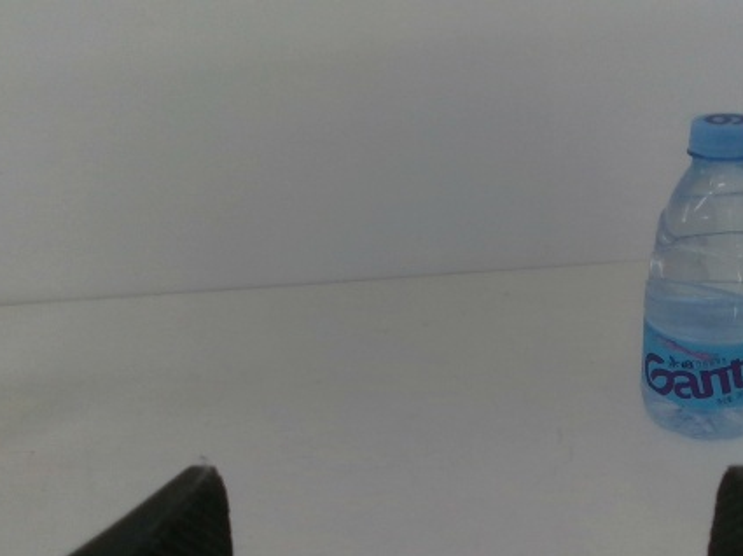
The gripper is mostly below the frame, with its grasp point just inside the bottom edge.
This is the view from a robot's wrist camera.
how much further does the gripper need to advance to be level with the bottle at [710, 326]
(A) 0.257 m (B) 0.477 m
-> (A) 0.257 m
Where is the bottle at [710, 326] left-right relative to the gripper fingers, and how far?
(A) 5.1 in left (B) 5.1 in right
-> (B) 5.1 in right
